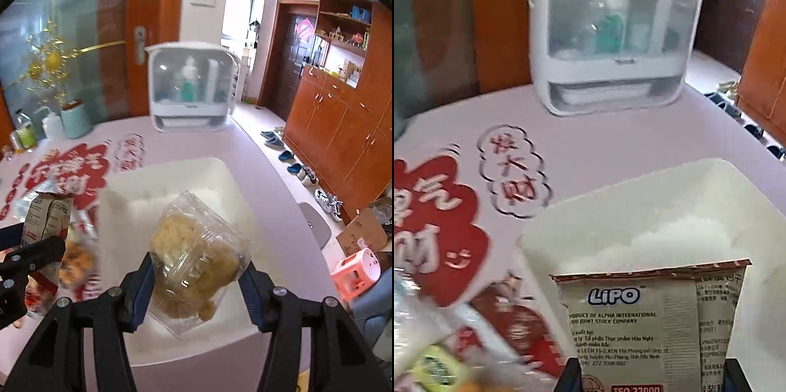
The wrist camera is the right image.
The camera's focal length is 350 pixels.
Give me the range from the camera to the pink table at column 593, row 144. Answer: Approximately 53 cm.
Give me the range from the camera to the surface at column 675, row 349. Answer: Approximately 10 cm.
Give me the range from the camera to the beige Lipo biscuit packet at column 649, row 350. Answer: Approximately 10 cm.
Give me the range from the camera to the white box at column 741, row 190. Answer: Approximately 35 cm.
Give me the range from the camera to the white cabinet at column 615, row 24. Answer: Approximately 52 cm.
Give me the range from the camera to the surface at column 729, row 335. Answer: Approximately 10 cm.
